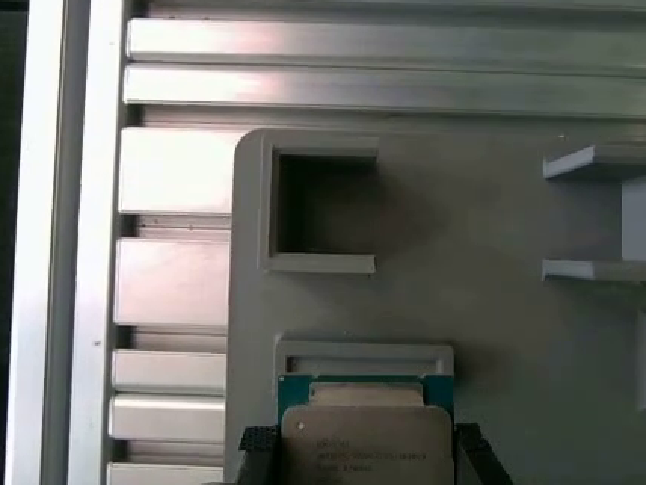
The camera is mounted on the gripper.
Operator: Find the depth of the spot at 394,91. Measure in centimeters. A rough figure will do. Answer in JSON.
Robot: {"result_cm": 21}
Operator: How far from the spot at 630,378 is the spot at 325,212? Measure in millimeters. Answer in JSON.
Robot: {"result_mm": 119}
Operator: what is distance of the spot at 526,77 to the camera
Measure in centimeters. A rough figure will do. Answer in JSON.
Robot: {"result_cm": 21}
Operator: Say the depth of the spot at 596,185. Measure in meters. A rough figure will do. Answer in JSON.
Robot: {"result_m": 0.21}
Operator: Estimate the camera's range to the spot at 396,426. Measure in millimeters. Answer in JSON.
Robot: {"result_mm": 150}
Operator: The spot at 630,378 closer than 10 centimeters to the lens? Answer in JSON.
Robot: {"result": false}
